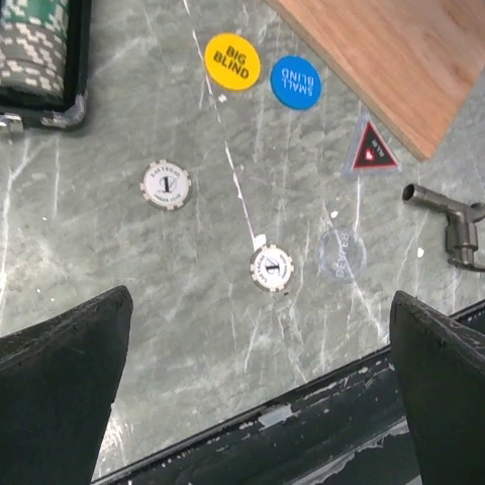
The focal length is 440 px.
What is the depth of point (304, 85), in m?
0.40
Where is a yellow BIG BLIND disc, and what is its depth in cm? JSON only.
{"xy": [232, 61], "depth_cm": 37.6}
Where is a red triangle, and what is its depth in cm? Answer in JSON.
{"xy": [375, 157], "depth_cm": 43.0}
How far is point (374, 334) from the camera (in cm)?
41.1
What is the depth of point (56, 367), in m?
0.10
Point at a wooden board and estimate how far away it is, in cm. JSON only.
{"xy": [408, 50], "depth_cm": 44.9}
